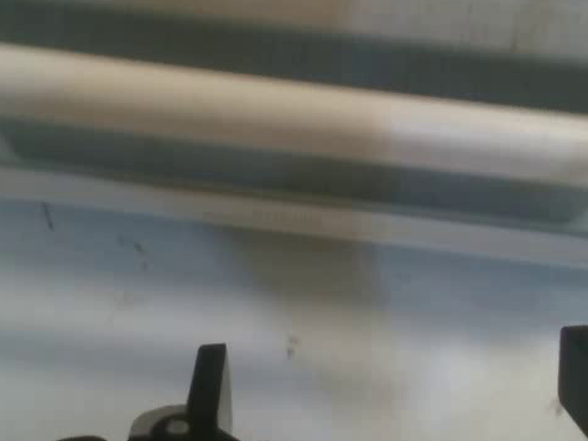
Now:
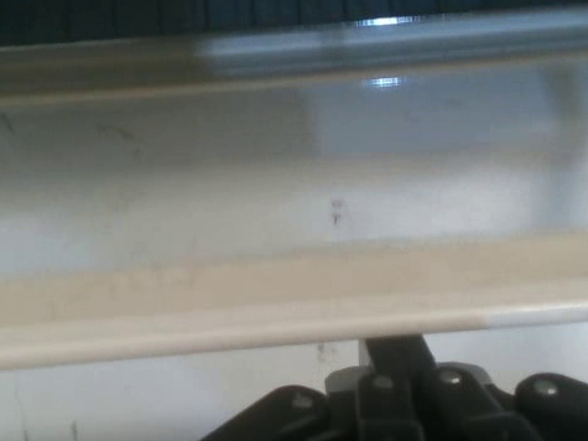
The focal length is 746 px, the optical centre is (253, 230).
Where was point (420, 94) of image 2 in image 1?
[379, 265]
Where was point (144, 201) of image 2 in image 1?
[141, 304]
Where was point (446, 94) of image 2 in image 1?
[400, 269]
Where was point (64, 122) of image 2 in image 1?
[94, 227]
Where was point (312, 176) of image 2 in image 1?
[279, 313]
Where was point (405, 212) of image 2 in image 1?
[346, 359]
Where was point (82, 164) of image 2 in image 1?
[99, 264]
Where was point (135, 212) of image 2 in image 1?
[132, 312]
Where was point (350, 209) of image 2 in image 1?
[303, 347]
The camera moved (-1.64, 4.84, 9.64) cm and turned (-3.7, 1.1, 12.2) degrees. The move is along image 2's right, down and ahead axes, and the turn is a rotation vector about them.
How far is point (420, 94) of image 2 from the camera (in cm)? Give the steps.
Same point in image 1: (379, 265)
Lens distortion: small
With the camera's turn undone = (379, 265) rotated by (3.7, -1.1, -12.2) degrees = (364, 191)
Shift in y = 191 - 94 = 97 px
Pixels from centre = 191 - 230 = -39 px
Depth = (focal length * move down - pixels from centre * move ahead) / shift = (746 * 4.84 - (-39) * 9.64) / 97 = (3610.64 - (-375.96)) / 97 = 3986.6 / 97 = 41.1 cm
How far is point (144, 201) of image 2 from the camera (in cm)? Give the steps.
Same point in image 1: (141, 304)
Lens distortion: small
With the camera's turn undone = (141, 304) rotated by (3.7, -1.1, -12.2) degrees = (140, 280)
Shift in y = 280 - 201 = 79 px
Pixels from centre = 280 - 230 = 50 px
Depth = (focal length * move down - pixels from centre * move ahead) / shift = (746 * 4.84 - 50 * 9.64) / 79 = (3610.64 - 482) / 79 = 3128.64 / 79 = 39.6 cm
